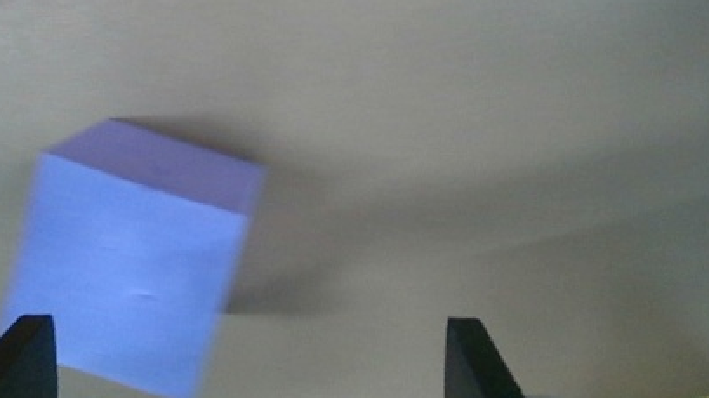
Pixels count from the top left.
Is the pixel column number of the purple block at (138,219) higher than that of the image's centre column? no
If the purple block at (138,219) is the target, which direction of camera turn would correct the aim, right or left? left
